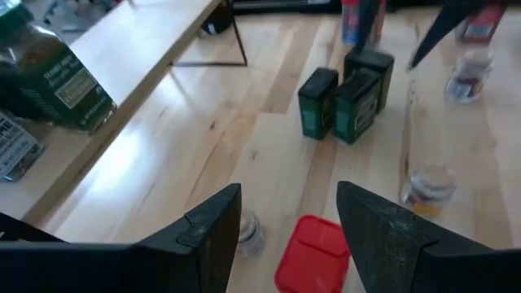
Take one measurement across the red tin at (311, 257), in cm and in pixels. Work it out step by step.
True size ≈ 4.8 cm
Edges: (285, 251), (348, 266)
Size in the image = √((348 − 285)² + (266 − 251)²) = 65 px
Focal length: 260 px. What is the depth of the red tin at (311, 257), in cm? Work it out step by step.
Distance from the camera = focal length × true size / size in the image = 260 × 4.8 / 65 = 19.2 cm
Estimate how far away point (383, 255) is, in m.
0.072
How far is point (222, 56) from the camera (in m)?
0.567
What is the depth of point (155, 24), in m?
0.377
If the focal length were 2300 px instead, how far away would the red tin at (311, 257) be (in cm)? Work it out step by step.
Distance from the camera = focal length × true size / size in the image = 2300 × 4.8 / 65 = 169.8 cm
